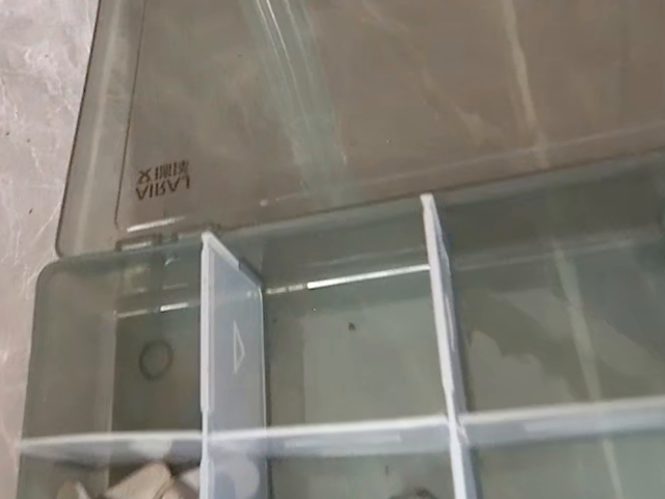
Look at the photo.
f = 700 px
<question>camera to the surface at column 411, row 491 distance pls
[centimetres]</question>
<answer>Roughly 24.1 centimetres</answer>
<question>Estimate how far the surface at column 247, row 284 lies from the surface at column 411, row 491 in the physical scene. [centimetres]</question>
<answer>Roughly 8.9 centimetres</answer>
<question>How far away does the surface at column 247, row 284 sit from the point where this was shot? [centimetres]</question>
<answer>Roughly 26.1 centimetres</answer>
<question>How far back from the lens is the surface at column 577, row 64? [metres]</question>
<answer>Roughly 0.281 metres</answer>
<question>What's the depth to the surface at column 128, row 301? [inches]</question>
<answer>Roughly 11.3 inches</answer>
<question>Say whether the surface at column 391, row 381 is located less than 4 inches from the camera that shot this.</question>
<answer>No</answer>
